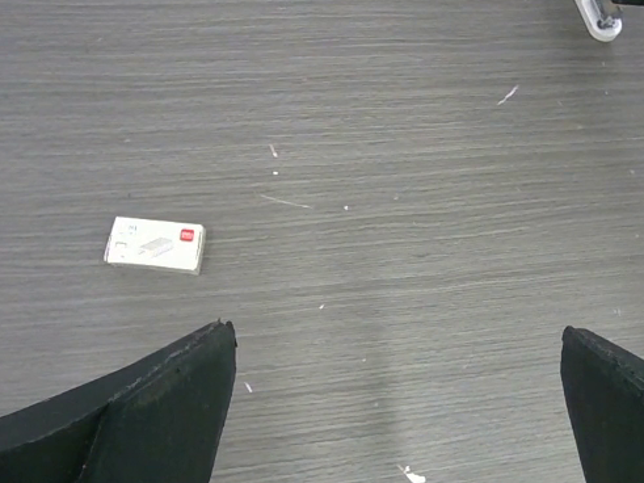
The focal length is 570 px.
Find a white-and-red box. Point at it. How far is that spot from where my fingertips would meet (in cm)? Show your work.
Where the fingertips would meet: pixel (396, 338), depth ≈ 14.9 cm
White-and-red box: pixel (161, 246), depth ≈ 36.2 cm
Ahead = object depth - fingertip depth = 36.2 - 14.9 = 21.3 cm
Right of the fingertips ≈ -15.4 cm
Down from the fingertips ≈ -3.3 cm
Distance = sqrt(ahead^2 + right^2 + down^2) = sqrt(21.3^2 + (-15.4)^2 + (-3.3)^2) = 26.5 cm
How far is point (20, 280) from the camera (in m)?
0.36
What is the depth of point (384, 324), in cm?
38.4
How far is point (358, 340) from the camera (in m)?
0.38
